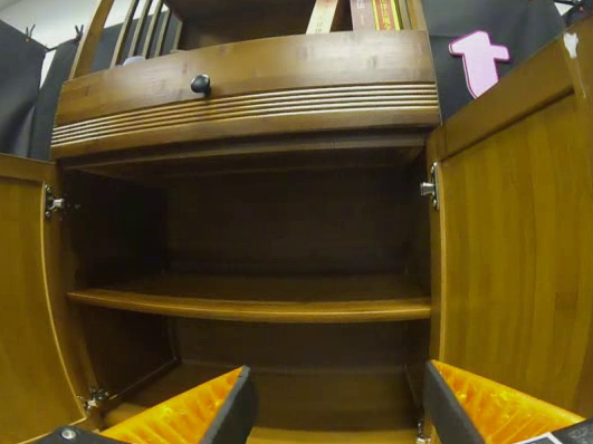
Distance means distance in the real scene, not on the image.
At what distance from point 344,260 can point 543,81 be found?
60.3 centimetres

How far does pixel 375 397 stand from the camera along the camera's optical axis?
63.2 centimetres

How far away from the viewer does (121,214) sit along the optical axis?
637 mm

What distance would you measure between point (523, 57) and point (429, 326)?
3.032 feet

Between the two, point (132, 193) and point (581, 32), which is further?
point (132, 193)

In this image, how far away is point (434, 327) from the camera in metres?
0.382

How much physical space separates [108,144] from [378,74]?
0.370 metres

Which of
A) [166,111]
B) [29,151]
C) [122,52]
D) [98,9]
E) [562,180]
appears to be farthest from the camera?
[29,151]

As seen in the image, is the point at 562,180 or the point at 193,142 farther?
the point at 193,142

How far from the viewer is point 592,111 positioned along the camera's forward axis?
0.114 m

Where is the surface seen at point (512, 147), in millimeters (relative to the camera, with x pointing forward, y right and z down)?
(200, 142, -54)

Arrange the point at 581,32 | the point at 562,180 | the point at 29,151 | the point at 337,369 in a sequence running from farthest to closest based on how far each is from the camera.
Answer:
the point at 29,151, the point at 337,369, the point at 562,180, the point at 581,32

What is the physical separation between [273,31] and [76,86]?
0.531m

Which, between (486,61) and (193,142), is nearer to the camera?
(193,142)

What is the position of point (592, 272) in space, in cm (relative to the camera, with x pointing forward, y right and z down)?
(12.5, 13.9, 3.1)

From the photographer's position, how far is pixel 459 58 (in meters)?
0.830

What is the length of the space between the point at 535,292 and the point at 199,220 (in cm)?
72.4

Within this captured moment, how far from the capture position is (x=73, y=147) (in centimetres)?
44.7

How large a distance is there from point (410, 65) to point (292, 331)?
2.191ft

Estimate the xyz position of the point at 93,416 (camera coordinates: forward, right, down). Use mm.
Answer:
(475, -374, 402)

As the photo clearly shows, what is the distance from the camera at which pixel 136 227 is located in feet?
2.266

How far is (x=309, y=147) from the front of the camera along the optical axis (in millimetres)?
401

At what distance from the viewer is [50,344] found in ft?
1.413
